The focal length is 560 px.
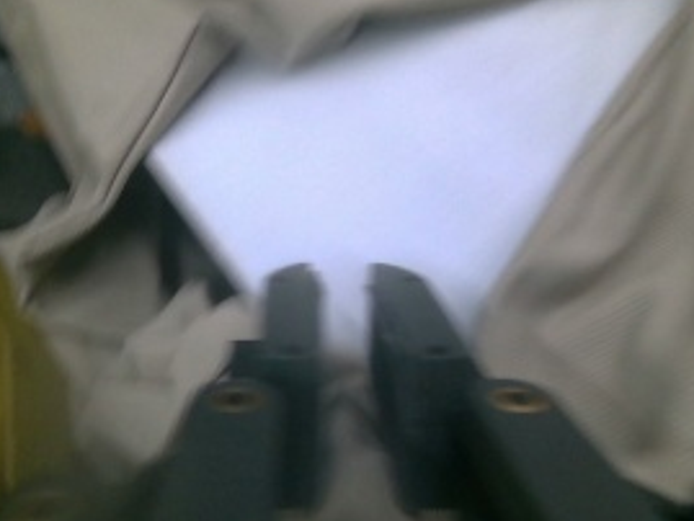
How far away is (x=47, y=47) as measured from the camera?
0.18 meters

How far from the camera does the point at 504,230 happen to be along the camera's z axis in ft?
0.42

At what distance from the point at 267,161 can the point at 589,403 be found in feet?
0.31

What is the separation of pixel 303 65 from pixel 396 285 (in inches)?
3.50

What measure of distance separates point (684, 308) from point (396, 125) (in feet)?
0.26

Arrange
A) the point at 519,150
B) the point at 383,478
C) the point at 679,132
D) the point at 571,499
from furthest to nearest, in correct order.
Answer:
the point at 519,150 → the point at 679,132 → the point at 383,478 → the point at 571,499

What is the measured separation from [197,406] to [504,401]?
0.122ft

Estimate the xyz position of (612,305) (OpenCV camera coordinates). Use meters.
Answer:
(0.045, 0.008, 0.101)

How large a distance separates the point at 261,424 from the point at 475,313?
0.178 ft

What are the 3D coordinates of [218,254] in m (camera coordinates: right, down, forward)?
(-0.032, -0.002, 0.138)

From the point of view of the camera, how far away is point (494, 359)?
0.324ft

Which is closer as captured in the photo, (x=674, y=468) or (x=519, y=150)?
(x=674, y=468)

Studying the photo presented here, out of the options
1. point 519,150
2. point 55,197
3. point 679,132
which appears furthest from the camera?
point 55,197

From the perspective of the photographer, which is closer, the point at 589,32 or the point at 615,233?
the point at 615,233

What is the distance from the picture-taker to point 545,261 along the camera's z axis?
10.3cm

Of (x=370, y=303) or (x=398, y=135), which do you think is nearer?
(x=370, y=303)

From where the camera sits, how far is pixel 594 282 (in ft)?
0.34

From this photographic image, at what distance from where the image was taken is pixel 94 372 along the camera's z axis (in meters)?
0.18

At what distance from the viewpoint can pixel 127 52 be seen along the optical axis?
166mm

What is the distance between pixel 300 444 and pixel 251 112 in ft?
0.35

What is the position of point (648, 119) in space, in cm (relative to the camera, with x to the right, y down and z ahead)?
(6.4, -3.0, 12.7)

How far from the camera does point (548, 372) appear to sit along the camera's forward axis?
9.7cm

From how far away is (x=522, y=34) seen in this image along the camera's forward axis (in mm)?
160
